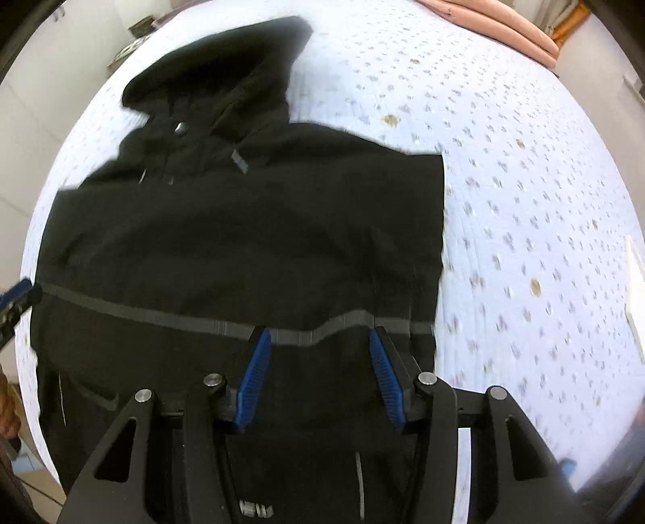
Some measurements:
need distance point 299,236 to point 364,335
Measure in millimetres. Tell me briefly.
The distance separating point 299,236 and point 364,335 is roughly 91 mm.
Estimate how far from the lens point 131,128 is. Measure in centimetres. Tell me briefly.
The distance from the camera to point 131,128 is 28.3 cm.
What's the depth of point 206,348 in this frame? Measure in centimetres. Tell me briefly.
Measured from the camera, point 206,348 is 17.0 cm away.
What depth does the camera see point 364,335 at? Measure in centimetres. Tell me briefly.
The camera sees point 364,335 at a depth of 17.3 cm.
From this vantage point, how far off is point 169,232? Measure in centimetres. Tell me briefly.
The z-distance from the camera to point 169,232 is 19.5 cm.
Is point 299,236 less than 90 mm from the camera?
No.
